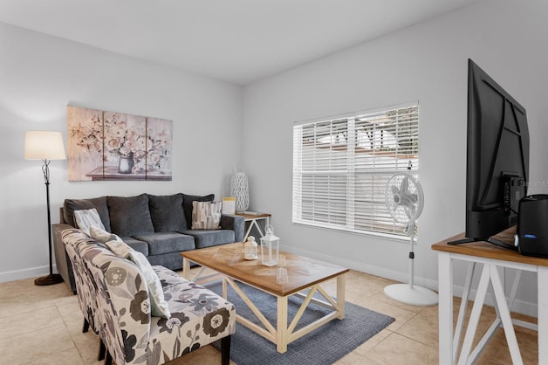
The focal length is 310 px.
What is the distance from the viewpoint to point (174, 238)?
3.65 meters

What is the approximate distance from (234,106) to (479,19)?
3641mm

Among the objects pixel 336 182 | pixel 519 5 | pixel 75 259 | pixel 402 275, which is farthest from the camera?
pixel 336 182

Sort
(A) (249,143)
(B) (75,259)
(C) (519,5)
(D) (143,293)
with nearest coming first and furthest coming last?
(D) (143,293)
(B) (75,259)
(C) (519,5)
(A) (249,143)

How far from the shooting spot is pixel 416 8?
9.83ft

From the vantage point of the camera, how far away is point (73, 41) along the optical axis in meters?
3.72

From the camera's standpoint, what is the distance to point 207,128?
5.03 meters

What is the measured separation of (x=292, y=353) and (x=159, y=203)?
285 centimetres

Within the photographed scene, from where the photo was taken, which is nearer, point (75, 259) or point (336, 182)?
point (75, 259)

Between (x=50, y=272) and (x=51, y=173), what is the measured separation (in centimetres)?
113

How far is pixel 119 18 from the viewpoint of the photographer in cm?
319

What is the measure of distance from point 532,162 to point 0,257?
5.28m

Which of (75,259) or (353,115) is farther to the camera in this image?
(353,115)

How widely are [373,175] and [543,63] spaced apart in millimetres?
1782

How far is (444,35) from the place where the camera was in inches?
122

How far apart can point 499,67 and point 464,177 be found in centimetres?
102

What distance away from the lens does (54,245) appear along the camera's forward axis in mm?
3454

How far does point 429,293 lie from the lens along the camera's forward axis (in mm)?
2965

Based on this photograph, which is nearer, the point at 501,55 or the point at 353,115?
the point at 501,55

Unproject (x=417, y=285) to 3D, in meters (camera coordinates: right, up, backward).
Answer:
(1.53, -1.09, -3.27)

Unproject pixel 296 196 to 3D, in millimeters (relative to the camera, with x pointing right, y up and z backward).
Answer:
(336, -205, -4646)

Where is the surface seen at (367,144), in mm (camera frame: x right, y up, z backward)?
(1145, 463, -3754)

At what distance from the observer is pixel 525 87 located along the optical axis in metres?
2.63
